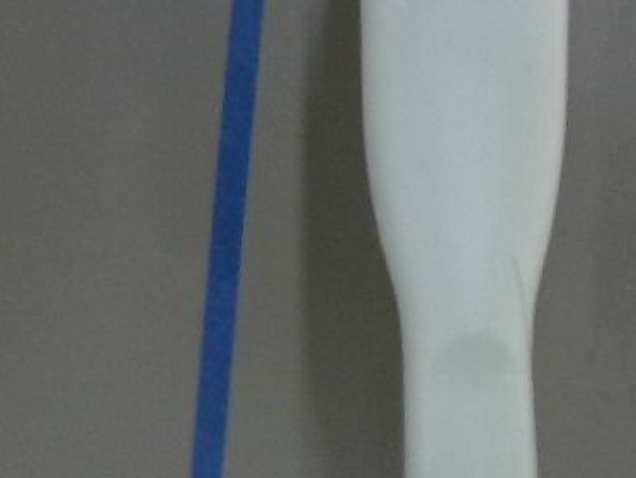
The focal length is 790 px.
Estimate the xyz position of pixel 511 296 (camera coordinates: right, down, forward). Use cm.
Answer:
(3.7, 1.1, 14.8)

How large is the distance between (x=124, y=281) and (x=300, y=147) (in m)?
0.070

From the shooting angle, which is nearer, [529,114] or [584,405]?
[529,114]

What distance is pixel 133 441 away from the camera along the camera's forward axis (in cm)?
26.1

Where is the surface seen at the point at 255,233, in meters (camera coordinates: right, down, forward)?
(-0.019, -0.002, 0.254)

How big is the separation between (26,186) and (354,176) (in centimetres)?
10.3

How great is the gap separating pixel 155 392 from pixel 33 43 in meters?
0.117

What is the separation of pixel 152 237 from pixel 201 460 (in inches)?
2.86

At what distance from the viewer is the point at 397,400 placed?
25.3 centimetres

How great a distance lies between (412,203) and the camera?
0.156 m

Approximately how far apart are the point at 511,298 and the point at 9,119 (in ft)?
0.589

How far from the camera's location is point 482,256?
14.9cm

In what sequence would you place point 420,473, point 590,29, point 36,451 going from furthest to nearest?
point 36,451 > point 590,29 > point 420,473

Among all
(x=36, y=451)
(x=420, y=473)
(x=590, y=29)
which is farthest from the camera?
(x=36, y=451)

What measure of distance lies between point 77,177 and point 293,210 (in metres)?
0.069

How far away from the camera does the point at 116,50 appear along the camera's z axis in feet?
0.832

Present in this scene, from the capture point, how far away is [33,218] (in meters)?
0.259

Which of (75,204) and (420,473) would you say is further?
(75,204)

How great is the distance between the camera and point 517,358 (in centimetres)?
14.5

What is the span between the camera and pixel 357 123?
0.816ft

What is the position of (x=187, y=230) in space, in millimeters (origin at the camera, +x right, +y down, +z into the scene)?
(-41, -3, 255)

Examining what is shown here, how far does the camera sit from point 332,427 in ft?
0.837

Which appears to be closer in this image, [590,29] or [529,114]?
[529,114]
